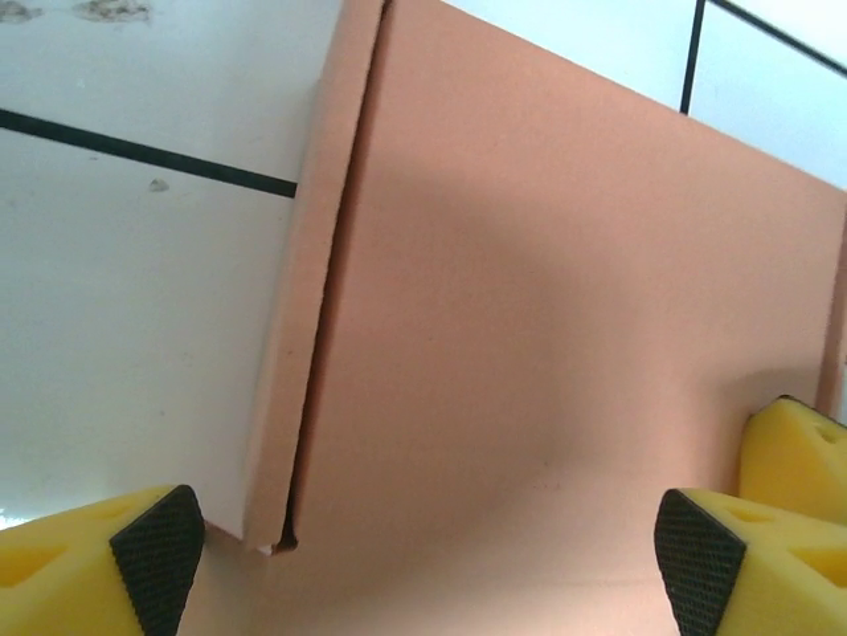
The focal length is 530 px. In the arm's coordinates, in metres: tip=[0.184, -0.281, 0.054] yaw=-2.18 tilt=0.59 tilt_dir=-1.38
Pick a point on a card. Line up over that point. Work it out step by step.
Card: pixel (530, 333)
Where the gripper would land: (351, 443)
Offset right in the image ≈ 0.026 m
Offset up in the image ≈ 0.031 m
Image right, in the arm's axes = (cos(yaw), sin(yaw)) = (cos(-2.18), sin(-2.18)) = (-0.572, -0.820)
Image up, in the arm's axes = (-sin(yaw), cos(yaw)) = (0.820, -0.572)
Move = offset right · image right + offset up · image up = 0.026 · (-0.572, -0.820) + 0.031 · (0.820, -0.572) = (0.011, -0.039) m
Goal = tip + move = (0.184, -0.281) + (0.011, -0.039) = (0.195, -0.320) m
Distance to move = √(0.011² + (-0.039)²) = 0.041 m
Lined up before moving (within 0.02 m)? 0.041 ≥ 0.02, so no
